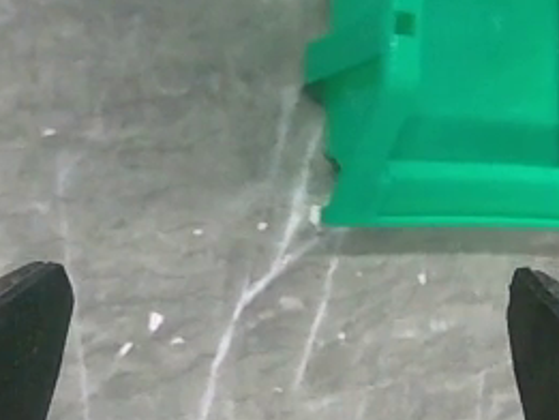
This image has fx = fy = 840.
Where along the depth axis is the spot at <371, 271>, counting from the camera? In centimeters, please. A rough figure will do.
31
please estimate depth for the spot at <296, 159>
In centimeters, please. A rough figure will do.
30
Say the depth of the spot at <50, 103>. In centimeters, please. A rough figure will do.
28
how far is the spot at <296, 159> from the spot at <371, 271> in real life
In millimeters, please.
50
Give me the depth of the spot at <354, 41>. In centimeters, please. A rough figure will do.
25
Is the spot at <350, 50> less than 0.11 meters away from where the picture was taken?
no
